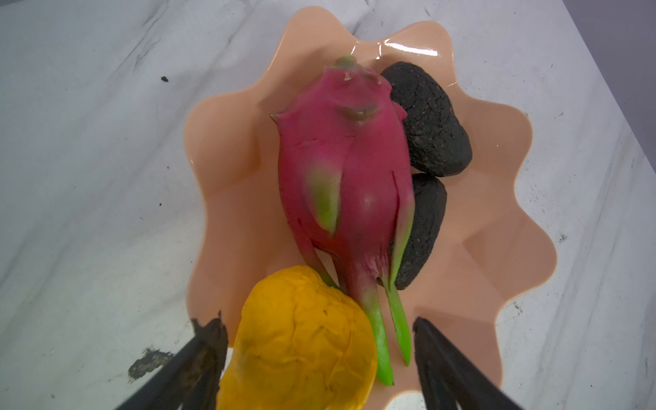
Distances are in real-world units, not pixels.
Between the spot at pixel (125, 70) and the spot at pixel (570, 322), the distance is 0.474m.
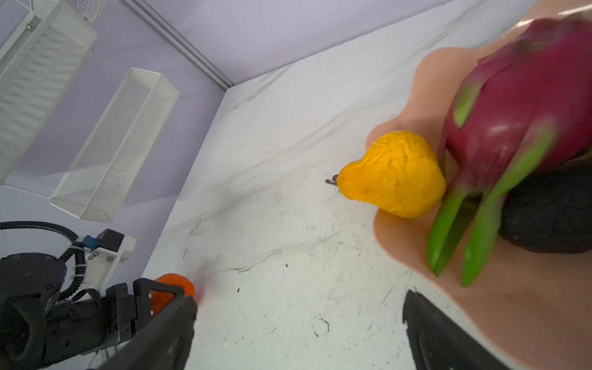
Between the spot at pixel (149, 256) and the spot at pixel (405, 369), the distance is 0.677m.
